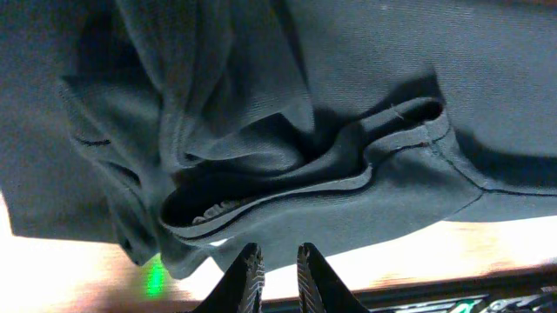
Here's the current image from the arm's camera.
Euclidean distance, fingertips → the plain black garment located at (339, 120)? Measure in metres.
Close to 0.08 m.
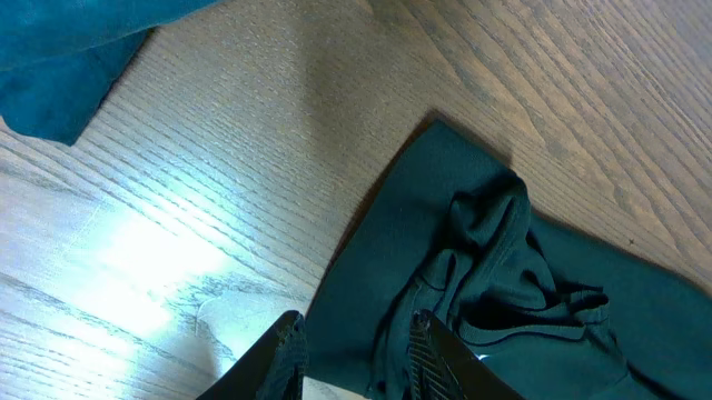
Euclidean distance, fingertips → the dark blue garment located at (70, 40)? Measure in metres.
Close to 0.15 m.
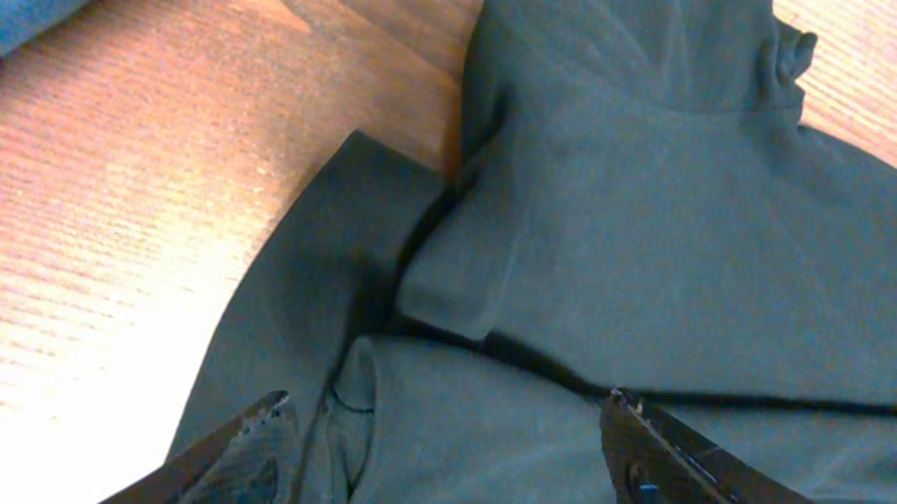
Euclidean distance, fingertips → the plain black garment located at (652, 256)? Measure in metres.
Close to 0.19 m.
